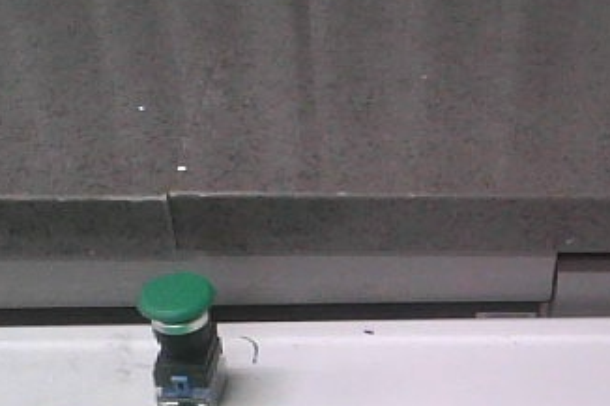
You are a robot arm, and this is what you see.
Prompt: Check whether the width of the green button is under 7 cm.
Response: yep

